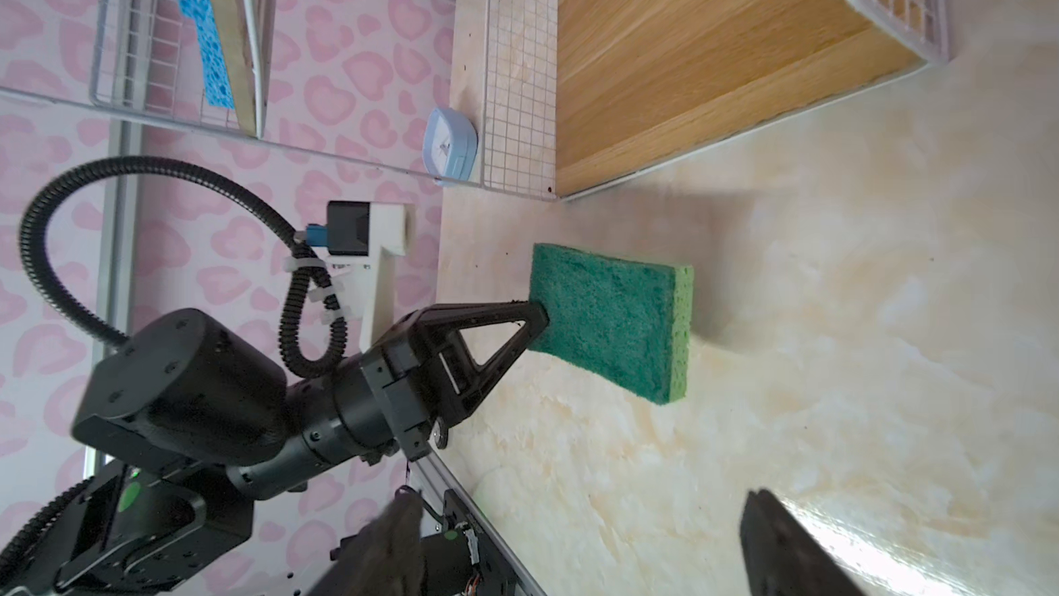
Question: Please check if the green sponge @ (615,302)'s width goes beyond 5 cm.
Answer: yes

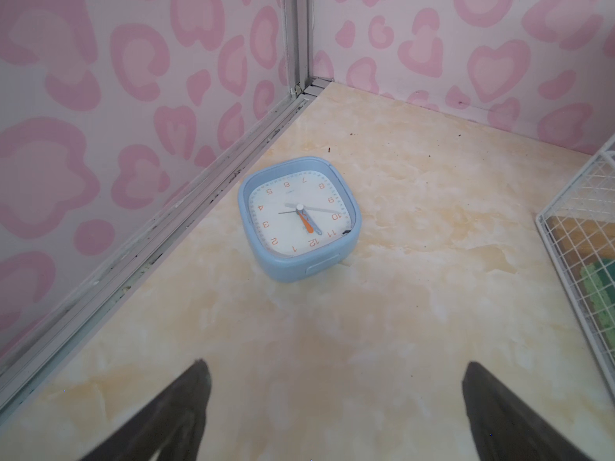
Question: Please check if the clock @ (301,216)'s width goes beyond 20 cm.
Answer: no

